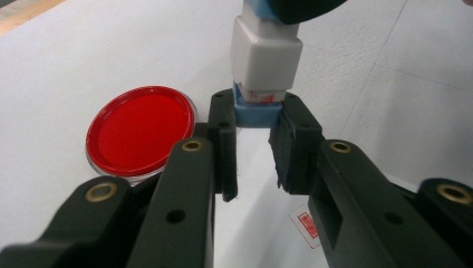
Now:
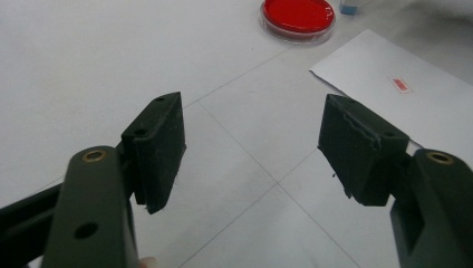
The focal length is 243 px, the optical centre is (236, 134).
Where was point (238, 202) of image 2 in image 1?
out of view
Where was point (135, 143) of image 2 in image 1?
on the gripper
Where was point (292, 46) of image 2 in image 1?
hidden
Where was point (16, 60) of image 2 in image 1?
out of view
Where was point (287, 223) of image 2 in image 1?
out of view
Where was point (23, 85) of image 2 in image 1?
out of view
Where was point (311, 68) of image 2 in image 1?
hidden
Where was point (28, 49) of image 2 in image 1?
out of view
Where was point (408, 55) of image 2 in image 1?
hidden
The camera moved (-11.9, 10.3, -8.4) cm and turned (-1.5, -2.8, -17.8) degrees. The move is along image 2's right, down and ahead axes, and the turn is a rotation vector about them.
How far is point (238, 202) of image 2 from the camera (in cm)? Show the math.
In image 1: out of view, so can't triangulate
Depth ~ 15.3 cm
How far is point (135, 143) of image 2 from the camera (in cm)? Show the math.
In image 1: it moves with the camera, so can't triangulate
Depth ~ 7.4 cm
